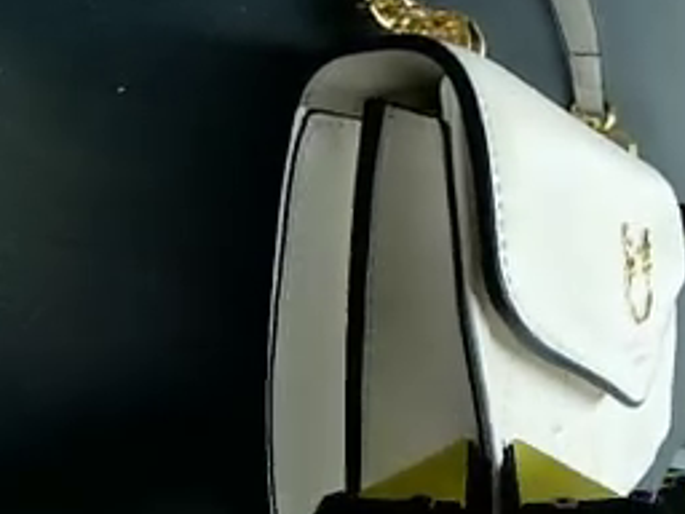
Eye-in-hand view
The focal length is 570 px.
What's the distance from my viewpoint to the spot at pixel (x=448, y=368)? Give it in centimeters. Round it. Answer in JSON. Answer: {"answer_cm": 11}
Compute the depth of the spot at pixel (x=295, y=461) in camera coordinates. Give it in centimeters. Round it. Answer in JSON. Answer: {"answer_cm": 14}
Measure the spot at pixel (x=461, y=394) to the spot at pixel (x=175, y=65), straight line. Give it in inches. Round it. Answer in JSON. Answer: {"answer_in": 3}
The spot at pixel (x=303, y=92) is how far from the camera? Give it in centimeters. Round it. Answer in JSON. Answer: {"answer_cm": 13}
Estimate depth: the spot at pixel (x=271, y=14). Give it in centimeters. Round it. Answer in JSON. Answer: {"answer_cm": 13}
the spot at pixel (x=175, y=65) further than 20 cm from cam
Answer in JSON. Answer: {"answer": false}
